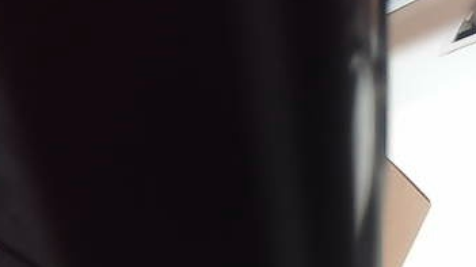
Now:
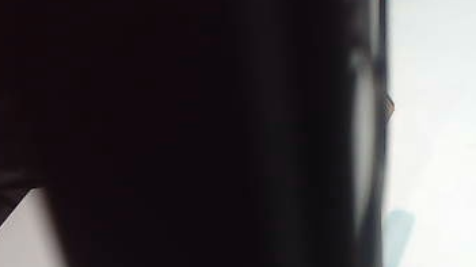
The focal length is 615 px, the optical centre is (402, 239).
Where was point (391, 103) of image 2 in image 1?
[425, 199]
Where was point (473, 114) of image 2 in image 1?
out of view
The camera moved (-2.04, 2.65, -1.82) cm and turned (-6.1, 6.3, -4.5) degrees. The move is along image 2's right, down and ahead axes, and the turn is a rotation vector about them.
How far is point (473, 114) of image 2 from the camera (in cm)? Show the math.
In image 1: out of view, so can't triangulate
Depth ≈ 44.4 cm
